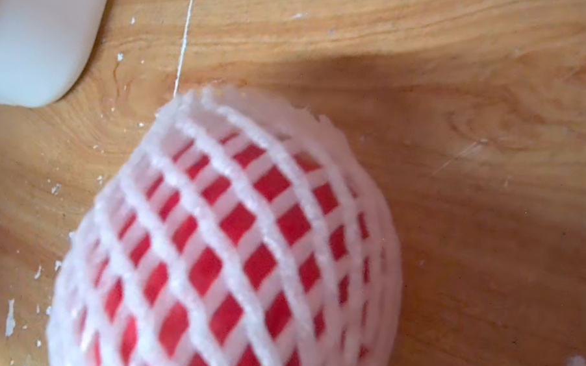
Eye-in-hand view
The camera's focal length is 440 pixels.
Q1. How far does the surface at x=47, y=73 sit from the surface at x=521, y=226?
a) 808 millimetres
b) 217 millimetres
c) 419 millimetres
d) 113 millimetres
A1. b

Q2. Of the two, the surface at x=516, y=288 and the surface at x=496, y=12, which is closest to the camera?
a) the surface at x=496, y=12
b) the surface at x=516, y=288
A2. b

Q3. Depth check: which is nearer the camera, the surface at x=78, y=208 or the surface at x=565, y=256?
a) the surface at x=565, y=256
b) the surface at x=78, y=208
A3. a

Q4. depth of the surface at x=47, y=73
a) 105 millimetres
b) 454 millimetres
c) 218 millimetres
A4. c

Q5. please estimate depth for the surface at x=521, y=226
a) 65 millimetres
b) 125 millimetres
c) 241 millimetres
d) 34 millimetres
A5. b

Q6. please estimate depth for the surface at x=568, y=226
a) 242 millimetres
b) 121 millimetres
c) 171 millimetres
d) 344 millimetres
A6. b

